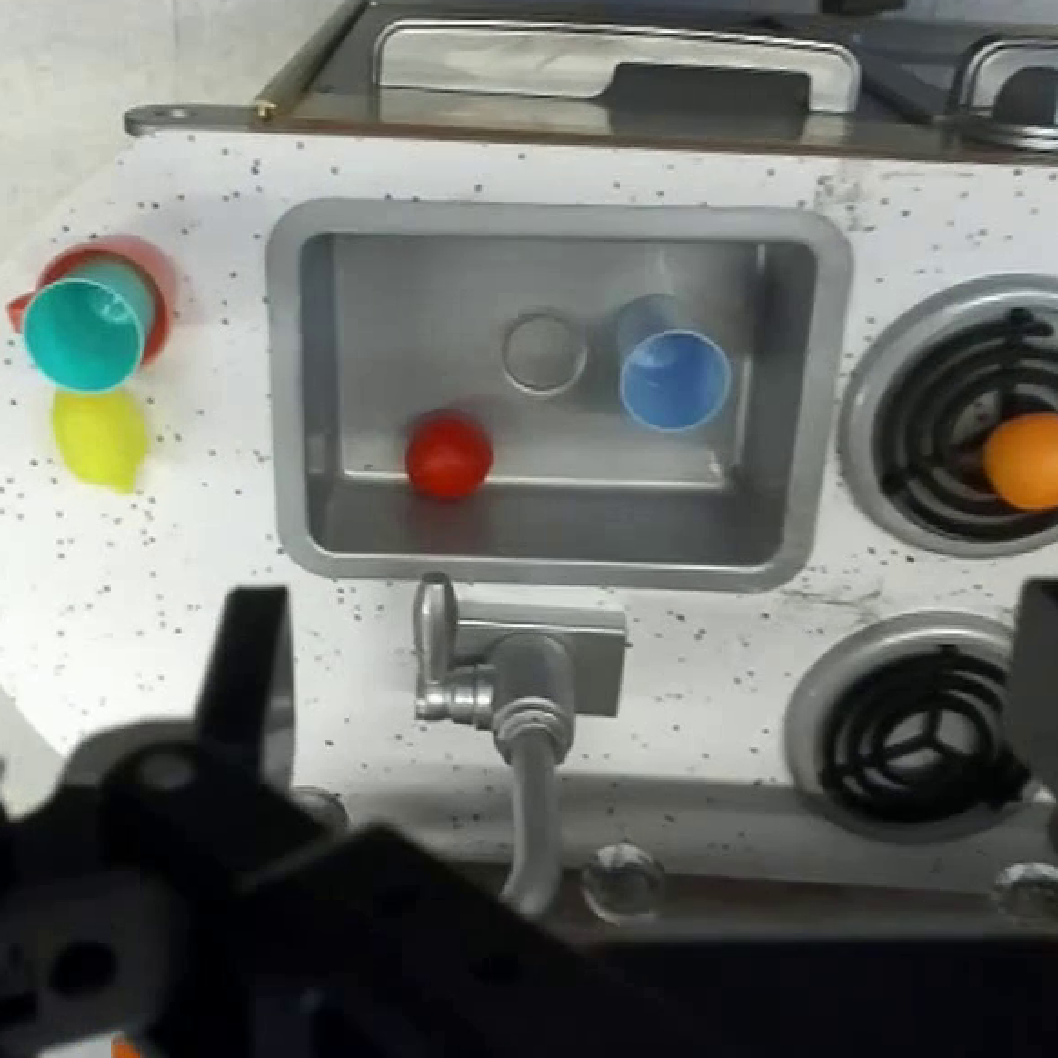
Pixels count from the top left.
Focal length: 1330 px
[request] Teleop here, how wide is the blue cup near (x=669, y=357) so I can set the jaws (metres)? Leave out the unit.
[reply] 0.047
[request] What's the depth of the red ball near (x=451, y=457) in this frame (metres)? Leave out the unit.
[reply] 0.647
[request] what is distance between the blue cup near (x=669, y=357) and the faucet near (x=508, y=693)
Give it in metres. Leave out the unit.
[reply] 0.162
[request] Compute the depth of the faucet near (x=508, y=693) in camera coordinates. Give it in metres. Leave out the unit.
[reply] 0.573
